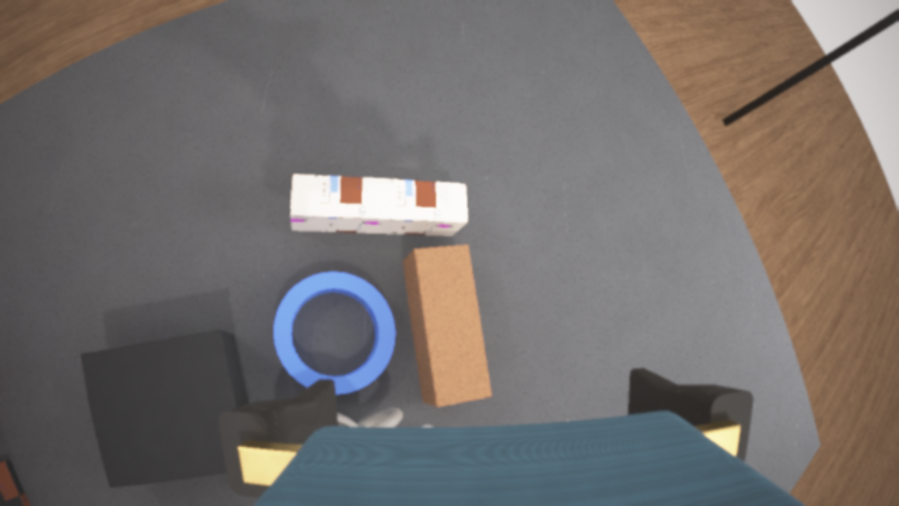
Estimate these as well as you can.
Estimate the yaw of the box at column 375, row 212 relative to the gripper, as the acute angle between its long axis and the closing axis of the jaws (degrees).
1

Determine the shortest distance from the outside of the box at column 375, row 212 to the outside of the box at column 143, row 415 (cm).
10.9

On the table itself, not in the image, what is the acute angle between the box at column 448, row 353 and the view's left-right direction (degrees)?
81

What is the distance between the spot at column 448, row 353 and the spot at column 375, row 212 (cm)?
13.3

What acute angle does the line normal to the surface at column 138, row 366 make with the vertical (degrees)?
0

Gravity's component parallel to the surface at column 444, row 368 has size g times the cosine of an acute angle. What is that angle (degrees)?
90

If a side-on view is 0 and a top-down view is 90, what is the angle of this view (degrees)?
68

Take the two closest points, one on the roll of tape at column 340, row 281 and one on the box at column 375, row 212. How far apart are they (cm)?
4.2

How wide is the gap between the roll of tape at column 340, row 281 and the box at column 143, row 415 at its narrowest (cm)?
3.7

